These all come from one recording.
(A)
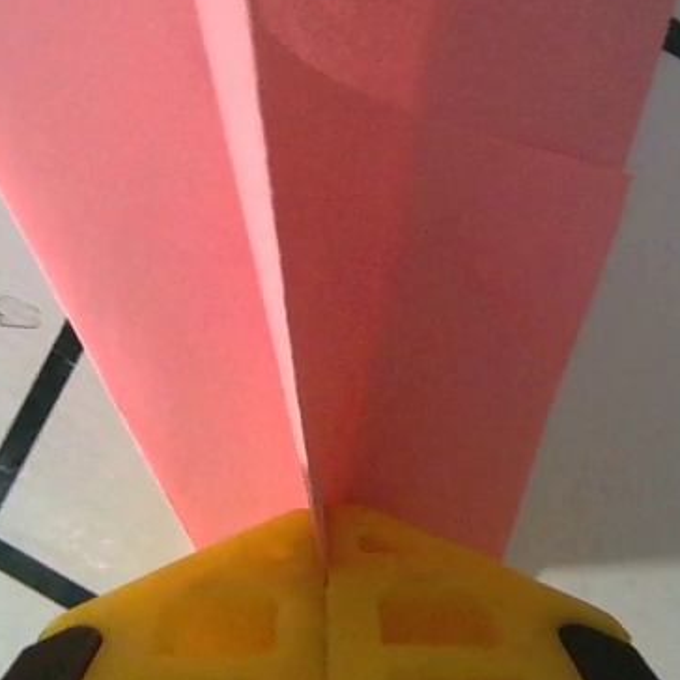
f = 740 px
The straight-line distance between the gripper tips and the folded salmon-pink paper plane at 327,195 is 0.044 metres.
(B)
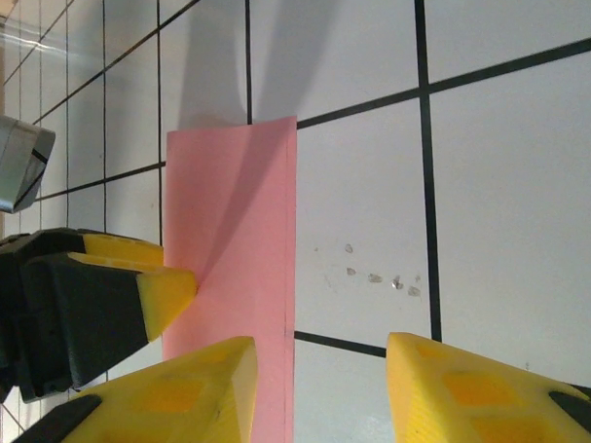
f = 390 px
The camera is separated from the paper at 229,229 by 0.219 metres.
